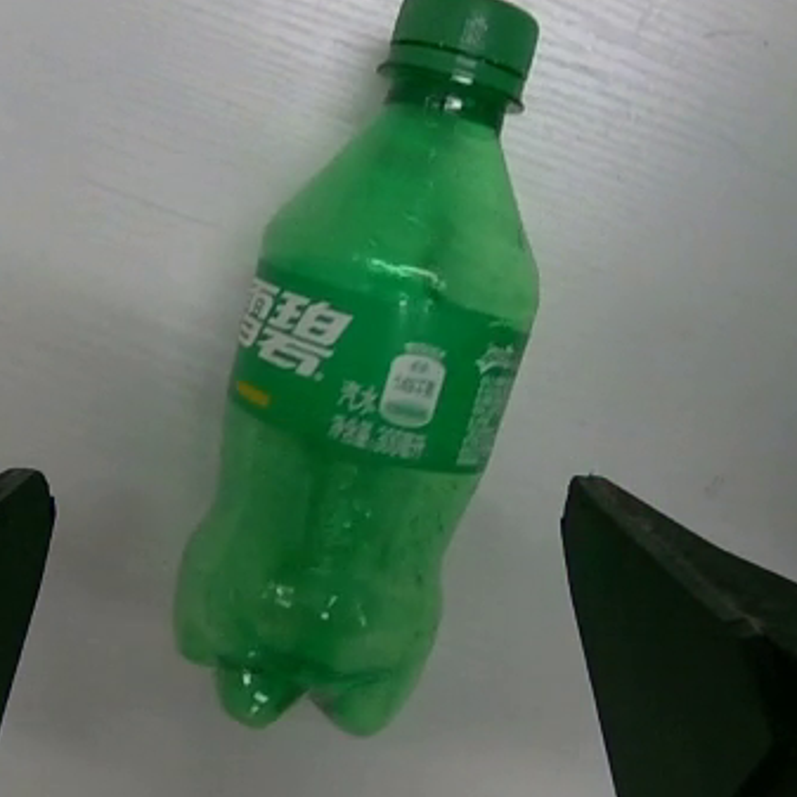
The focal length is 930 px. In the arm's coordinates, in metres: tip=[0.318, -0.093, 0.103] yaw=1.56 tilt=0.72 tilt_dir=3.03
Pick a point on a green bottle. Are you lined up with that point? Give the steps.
Green bottle: at (391, 299)
Going straight down, the gripper lands at: (294, 445)
Error right in the picture ≈ 0.019 m
Error up in the picture ≈ 0.029 m
Picture right, in the arm's axes = (cos(yaw), sin(yaw)) = (cos(1.56), sin(1.56)) = (0.011, 1.000)
Picture up, in the arm's axes = (-sin(yaw), cos(yaw)) = (-1.000, 0.011)
Move = error right * picture right + error up * picture up = 0.019 * (0.011, 1.000) + 0.029 * (-1.000, 0.011) = (-0.029, 0.019) m
New position = tip + move = (0.318, -0.093) + (-0.029, 0.019) = (0.289, -0.074) m
Length of the move = sqrt((-0.029)^2 + 0.019^2) = 0.035 m
Lined up (within 0.02 m)? 0.035 >= 0.02, so no
